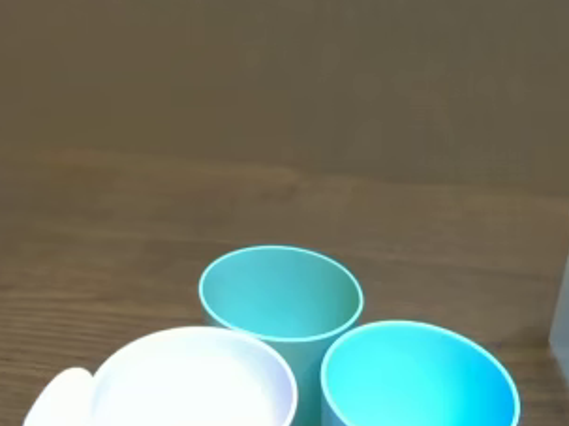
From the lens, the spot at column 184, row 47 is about 58.2 cm away.
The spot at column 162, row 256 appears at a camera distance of 46.3 cm.
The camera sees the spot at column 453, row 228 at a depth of 53.1 cm.
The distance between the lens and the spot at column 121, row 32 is 58.3 cm.
